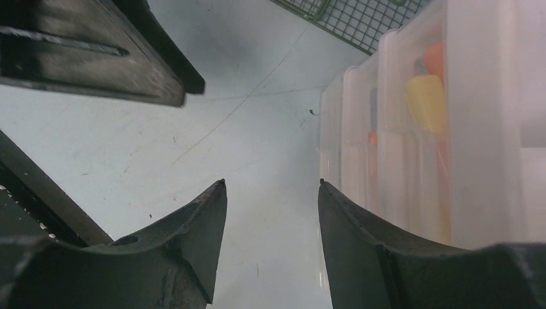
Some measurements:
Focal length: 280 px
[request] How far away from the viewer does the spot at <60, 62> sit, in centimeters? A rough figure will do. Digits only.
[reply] 13
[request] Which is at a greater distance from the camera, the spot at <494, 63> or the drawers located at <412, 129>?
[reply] drawers located at <412, 129>
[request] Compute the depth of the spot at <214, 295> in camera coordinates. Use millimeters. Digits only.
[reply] 290
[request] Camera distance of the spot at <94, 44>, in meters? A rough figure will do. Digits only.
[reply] 0.13
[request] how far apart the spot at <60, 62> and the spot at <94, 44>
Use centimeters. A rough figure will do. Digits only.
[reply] 2
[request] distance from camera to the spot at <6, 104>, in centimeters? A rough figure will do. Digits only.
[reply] 28
